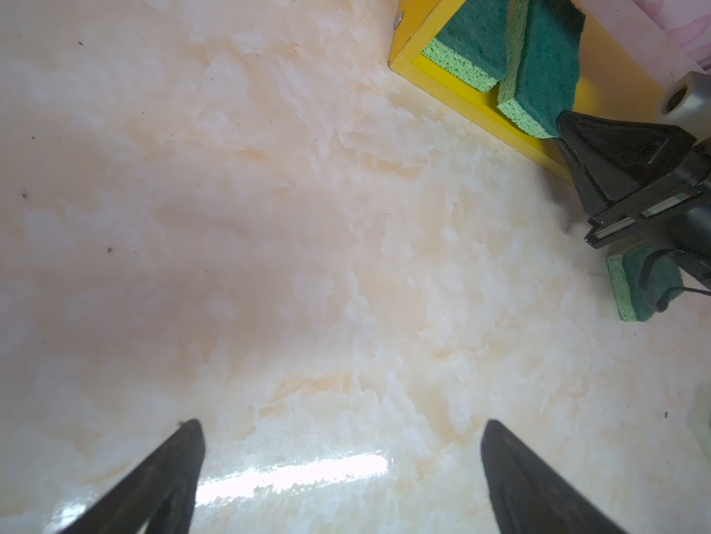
For the jaws to reach the corner green sponge at column 468, row 47, they need to travel 9.6 cm to the right, 12.4 cm up and 19.8 cm forward.
Only counting the approach direction, the dark green sponge at column 625, row 260 is forward of the fingertip plane by 22.0 cm.
The side of the gripper that the dark green sponge at column 625, row 260 is on is the right.
